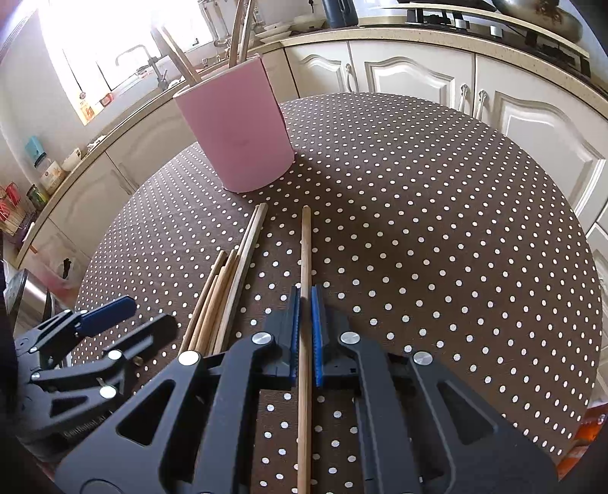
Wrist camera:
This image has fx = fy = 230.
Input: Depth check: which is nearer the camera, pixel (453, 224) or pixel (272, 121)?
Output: Pixel (453, 224).
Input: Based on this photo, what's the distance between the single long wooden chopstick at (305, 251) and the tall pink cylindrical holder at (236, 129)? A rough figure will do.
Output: 112 mm.
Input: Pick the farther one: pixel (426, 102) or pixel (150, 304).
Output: Pixel (426, 102).
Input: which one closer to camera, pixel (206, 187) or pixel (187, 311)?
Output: Pixel (187, 311).
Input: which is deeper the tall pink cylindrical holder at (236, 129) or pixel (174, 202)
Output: Pixel (174, 202).
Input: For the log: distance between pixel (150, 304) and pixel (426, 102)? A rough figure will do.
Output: 392 mm.
